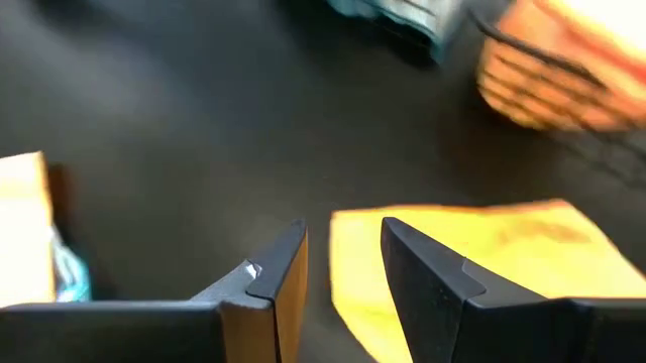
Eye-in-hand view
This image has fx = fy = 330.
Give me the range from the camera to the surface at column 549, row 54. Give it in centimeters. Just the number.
17.3
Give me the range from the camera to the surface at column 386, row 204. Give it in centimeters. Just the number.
28.8
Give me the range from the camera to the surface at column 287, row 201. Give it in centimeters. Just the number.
30.2
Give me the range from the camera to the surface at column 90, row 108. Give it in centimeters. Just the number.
36.4
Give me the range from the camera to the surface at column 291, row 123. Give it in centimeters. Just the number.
32.0
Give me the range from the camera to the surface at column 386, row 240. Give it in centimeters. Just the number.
10.3
